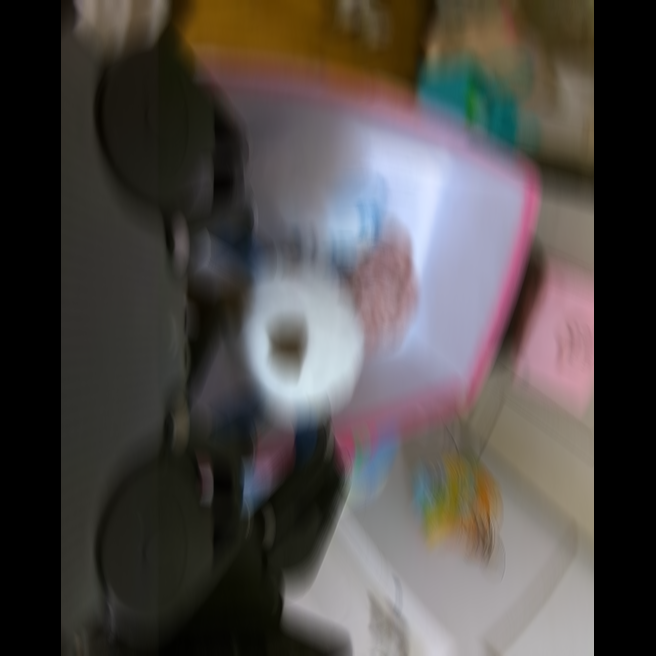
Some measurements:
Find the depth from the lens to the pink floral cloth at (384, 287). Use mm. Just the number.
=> 211
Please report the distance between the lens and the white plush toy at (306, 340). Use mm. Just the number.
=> 126
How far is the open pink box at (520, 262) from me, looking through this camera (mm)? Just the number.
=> 209
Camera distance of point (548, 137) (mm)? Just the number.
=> 690
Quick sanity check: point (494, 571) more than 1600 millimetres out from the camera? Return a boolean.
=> False
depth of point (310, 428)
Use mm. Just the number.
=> 167
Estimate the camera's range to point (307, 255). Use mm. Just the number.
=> 221
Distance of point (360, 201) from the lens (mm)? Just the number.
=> 216
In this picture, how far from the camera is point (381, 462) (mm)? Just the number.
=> 475
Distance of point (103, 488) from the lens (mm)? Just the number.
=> 35
